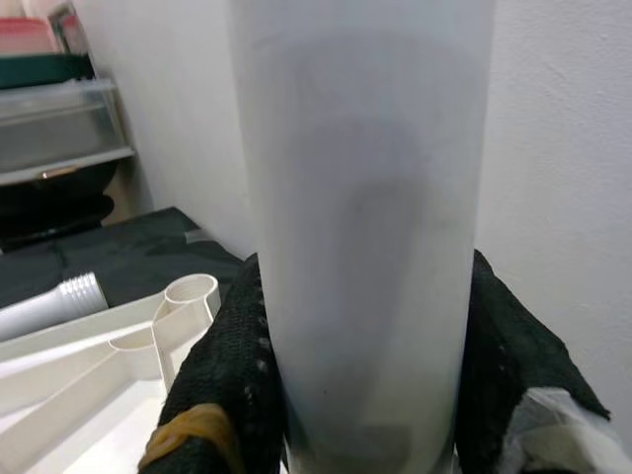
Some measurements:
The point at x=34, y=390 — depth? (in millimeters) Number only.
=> 335
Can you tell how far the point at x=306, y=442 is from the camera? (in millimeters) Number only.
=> 65
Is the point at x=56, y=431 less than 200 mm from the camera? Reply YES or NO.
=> NO.
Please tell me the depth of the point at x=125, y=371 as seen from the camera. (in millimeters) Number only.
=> 349
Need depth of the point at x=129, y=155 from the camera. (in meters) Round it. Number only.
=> 0.87
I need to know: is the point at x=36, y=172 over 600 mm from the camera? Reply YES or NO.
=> YES.
